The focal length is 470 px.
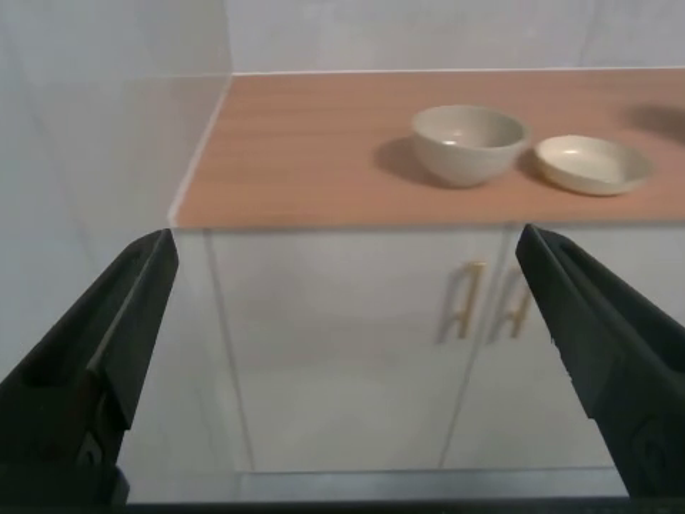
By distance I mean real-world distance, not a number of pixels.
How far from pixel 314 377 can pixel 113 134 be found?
51.4 cm

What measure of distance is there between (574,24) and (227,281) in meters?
0.92

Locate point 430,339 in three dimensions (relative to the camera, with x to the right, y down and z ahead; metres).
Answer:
(0.138, 0.130, 0.742)

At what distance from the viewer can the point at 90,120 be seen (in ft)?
1.18

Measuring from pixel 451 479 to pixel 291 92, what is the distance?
3.002 feet

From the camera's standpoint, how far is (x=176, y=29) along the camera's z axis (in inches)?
22.55

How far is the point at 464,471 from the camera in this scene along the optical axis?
107.6 cm

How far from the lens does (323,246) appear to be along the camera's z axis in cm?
60.0

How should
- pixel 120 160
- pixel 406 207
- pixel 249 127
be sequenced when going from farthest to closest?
pixel 249 127, pixel 406 207, pixel 120 160

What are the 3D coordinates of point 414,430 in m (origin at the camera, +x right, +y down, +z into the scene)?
(0.139, 0.337, 0.907)

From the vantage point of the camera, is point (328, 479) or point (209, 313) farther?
point (328, 479)

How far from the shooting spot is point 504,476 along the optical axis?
1.07 m

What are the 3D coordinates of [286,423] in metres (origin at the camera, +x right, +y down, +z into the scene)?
(-0.106, 0.311, 0.860)

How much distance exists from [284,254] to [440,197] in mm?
210

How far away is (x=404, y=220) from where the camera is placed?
0.57 m

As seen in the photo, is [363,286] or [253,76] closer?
[363,286]

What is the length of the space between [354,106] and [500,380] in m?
0.56

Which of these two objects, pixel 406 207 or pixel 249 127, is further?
pixel 249 127

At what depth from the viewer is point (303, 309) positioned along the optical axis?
0.67 meters

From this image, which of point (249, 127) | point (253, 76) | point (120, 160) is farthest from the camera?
point (253, 76)

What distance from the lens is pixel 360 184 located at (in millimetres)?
606

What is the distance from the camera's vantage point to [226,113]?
809 mm

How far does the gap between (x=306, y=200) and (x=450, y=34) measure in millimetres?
652
